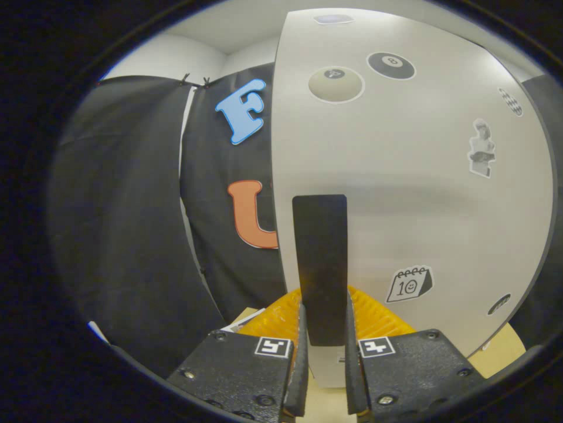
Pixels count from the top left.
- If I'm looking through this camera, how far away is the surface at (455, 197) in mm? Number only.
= 115
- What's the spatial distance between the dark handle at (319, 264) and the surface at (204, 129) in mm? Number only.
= 936
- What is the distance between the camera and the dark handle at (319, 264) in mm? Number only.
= 117
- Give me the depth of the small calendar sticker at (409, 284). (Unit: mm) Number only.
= 137
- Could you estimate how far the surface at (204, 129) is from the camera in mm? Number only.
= 790
